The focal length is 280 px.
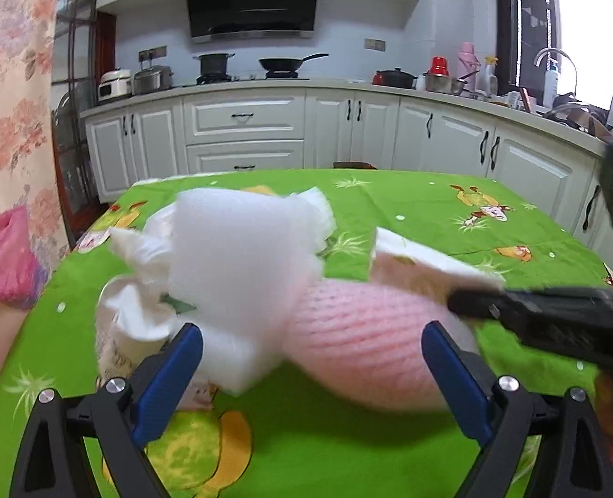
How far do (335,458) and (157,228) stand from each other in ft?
0.697

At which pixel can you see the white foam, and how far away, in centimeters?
(231, 268), 14.1 centimeters

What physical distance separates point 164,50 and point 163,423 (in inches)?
96.84

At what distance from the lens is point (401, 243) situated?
181 mm

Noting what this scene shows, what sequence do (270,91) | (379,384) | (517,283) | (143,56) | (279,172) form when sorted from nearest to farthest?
(379,384)
(517,283)
(279,172)
(270,91)
(143,56)

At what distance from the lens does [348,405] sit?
0.155 metres

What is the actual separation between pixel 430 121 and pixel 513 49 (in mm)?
994

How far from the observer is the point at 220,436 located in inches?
5.29

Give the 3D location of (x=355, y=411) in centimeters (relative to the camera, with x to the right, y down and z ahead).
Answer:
(2.9, 9.9, 15.1)

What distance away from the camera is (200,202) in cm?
14.6

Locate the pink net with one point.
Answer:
(360, 328)

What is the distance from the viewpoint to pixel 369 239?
0.312 metres

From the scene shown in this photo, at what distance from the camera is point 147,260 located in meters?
0.157

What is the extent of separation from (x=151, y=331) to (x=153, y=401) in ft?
0.260

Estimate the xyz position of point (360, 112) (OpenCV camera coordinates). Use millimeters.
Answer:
(327, -834, 1574)

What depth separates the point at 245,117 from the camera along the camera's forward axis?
152.4 cm

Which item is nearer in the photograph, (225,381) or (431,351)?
(431,351)

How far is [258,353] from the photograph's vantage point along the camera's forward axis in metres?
0.138

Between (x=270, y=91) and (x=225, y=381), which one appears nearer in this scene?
(x=225, y=381)
